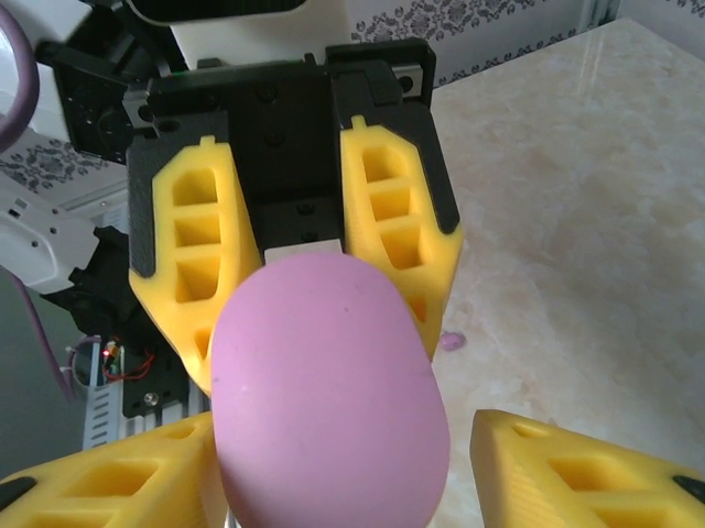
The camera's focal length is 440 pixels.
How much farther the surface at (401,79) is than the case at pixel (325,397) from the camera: 6.9 cm.
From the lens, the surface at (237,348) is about 7.8 cm away.
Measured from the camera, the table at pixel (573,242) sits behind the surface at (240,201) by 34.9 cm.
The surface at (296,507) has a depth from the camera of 6.7 cm.
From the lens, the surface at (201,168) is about 10.7 cm away.
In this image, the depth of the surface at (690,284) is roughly 40.5 cm.
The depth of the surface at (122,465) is 7.1 cm.
